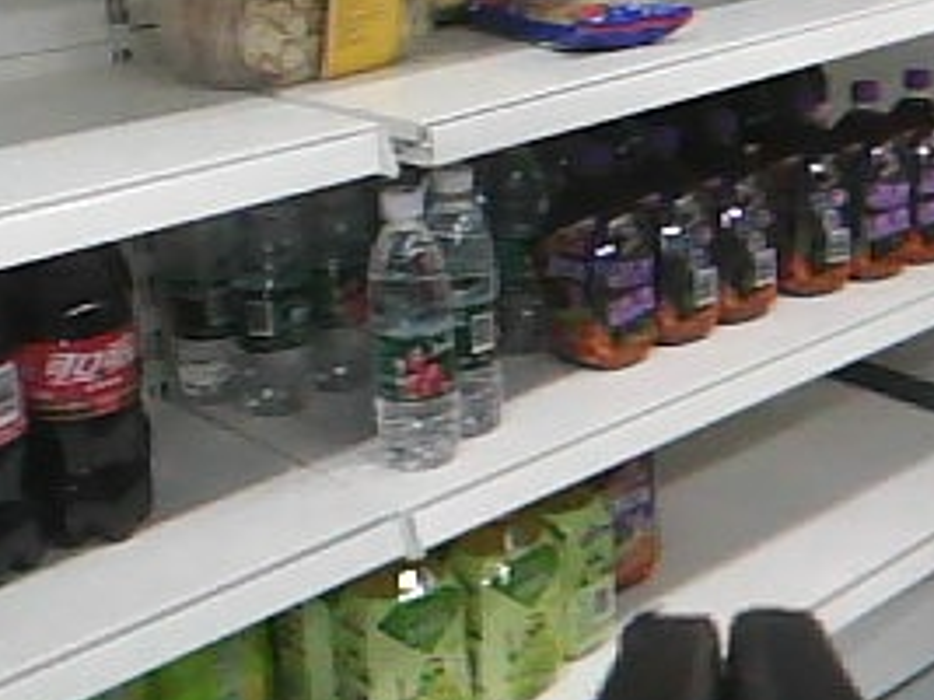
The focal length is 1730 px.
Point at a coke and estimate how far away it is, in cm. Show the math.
Pixel: (78, 376)
Edges: (27, 402), (138, 390)
Span in pixels = √((138 - 27)² + (402 - 390)²) = 112 px
Physical span ≈ 7.3 cm
Depth = focal length × physical span / span in pixels = 1730 × 7.3 / 112 = 112.8 cm
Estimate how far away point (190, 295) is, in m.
1.456
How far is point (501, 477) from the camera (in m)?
1.353
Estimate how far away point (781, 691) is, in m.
0.103
